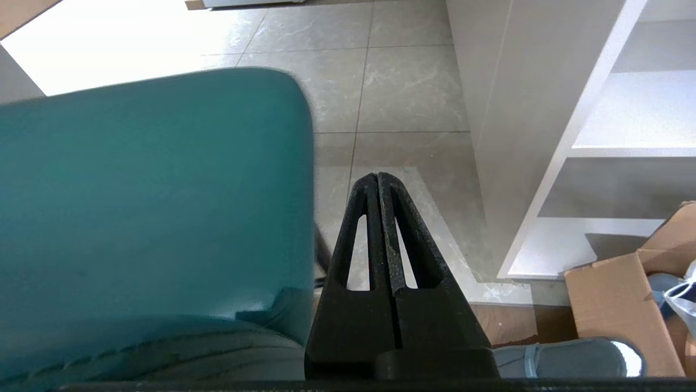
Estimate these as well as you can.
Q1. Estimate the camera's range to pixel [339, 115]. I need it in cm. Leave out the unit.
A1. 127.3

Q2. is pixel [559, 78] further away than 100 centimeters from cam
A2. nope

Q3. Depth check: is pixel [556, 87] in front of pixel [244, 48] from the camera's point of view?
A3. yep

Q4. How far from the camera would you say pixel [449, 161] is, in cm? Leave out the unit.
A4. 107.5

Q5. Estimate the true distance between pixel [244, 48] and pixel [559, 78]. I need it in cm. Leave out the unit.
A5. 154.5

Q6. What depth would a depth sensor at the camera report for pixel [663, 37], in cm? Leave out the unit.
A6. 58.0

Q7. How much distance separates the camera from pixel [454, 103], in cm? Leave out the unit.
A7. 124.0

